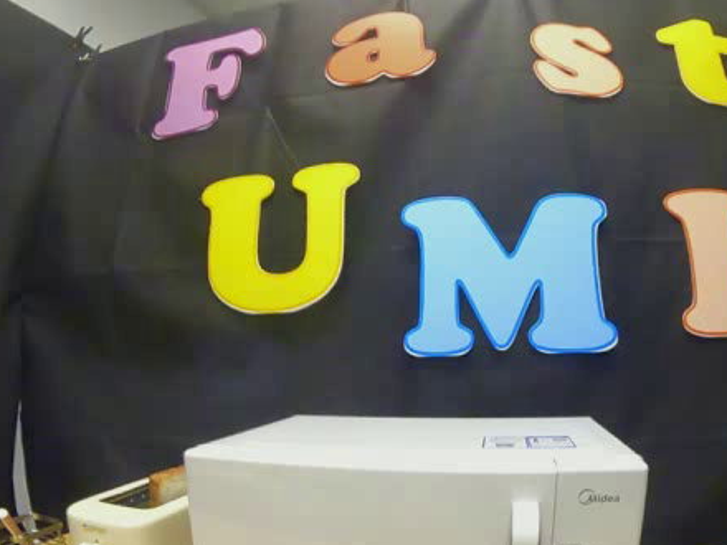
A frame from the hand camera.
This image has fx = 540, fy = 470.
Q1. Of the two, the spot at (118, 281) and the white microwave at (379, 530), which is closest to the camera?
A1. the white microwave at (379, 530)

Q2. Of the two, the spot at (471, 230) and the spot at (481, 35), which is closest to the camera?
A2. the spot at (471, 230)

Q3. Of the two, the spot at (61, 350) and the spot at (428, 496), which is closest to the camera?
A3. the spot at (428, 496)

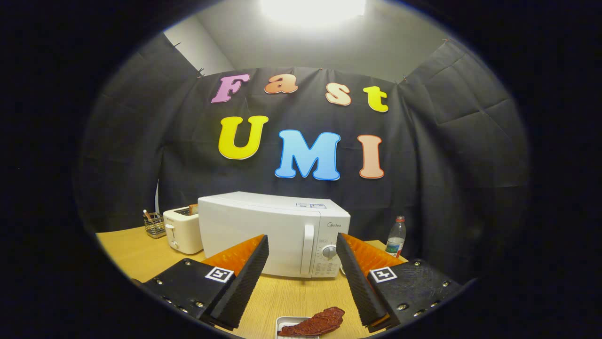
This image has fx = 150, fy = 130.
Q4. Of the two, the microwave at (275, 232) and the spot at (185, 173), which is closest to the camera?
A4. the microwave at (275, 232)

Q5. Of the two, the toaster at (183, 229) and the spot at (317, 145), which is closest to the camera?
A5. the toaster at (183, 229)

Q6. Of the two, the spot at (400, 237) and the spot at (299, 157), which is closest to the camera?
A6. the spot at (400, 237)

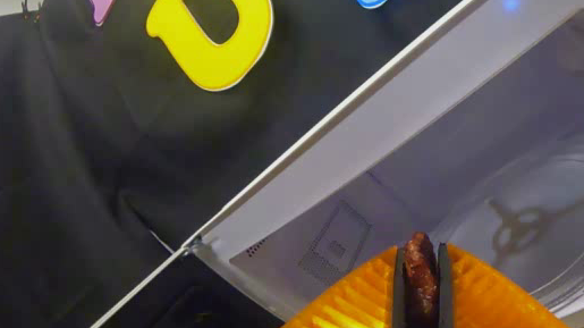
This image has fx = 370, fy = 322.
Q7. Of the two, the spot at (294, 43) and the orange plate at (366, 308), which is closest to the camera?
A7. the orange plate at (366, 308)

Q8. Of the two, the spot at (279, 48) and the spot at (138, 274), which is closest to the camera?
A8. the spot at (279, 48)

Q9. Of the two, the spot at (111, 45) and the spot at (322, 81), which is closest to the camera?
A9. the spot at (322, 81)

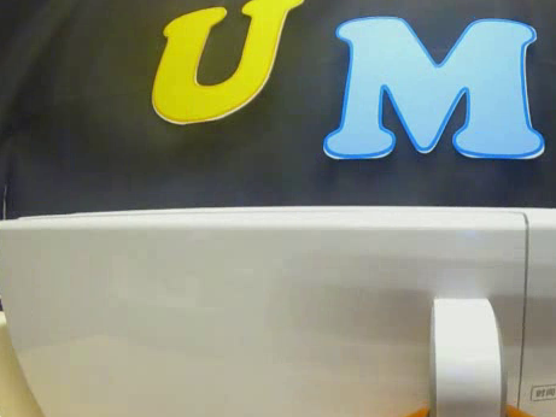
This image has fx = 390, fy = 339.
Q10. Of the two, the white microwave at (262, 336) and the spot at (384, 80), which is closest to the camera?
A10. the white microwave at (262, 336)

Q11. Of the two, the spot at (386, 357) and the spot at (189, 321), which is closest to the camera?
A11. the spot at (386, 357)

